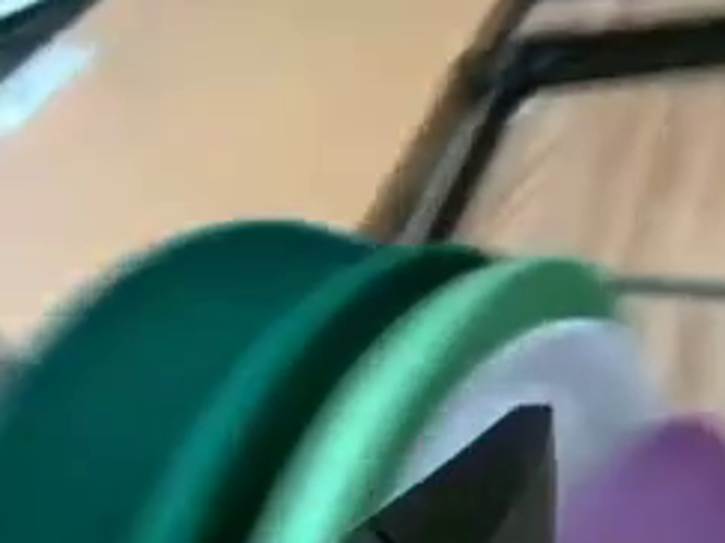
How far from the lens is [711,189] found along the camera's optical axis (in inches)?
23.69

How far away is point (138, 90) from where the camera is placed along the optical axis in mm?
1115

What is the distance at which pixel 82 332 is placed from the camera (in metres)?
0.313

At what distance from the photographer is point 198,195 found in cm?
89.2

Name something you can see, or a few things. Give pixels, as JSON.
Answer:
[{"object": "white plate", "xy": [574, 377]}]

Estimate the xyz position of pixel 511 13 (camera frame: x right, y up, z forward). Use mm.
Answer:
(148, 254, 946)

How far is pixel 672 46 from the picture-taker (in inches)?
29.14

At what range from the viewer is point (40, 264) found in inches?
36.20

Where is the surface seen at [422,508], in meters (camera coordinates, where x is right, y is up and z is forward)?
(0.005, -0.019, 0.079)

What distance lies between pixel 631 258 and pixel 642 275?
21mm

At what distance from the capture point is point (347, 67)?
95.8cm

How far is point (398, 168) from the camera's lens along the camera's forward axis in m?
0.796

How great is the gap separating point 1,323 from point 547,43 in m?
0.511

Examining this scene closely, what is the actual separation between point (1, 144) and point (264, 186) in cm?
43.8

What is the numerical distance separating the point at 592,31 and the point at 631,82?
0.096 metres
